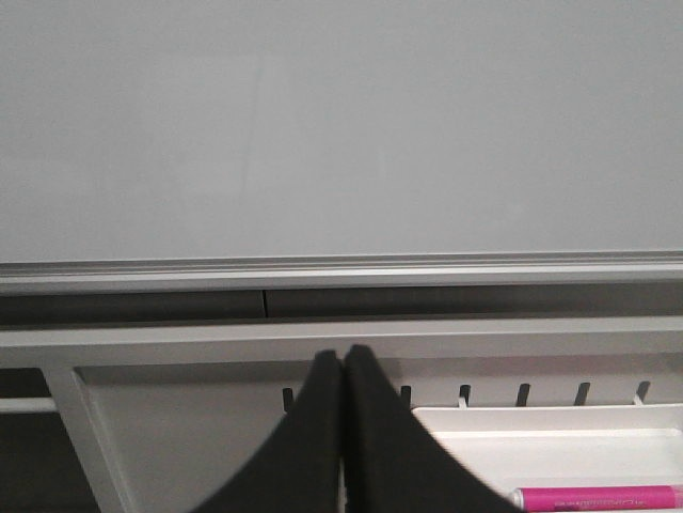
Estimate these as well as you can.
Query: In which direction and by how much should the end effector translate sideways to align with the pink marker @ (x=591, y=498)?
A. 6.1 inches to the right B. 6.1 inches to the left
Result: A
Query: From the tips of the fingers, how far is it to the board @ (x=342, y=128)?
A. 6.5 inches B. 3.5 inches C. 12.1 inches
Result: A
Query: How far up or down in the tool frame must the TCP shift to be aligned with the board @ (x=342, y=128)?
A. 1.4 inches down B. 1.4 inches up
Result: B
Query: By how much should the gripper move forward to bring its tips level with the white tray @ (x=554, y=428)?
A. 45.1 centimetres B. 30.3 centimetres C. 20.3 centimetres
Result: C
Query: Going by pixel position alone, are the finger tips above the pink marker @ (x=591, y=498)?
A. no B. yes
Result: B
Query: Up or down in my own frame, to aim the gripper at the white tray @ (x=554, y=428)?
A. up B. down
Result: B
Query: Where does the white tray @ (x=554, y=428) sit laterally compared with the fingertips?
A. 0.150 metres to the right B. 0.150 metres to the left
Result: A
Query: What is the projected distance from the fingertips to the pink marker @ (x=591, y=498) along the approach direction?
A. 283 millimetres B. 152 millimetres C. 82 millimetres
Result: B
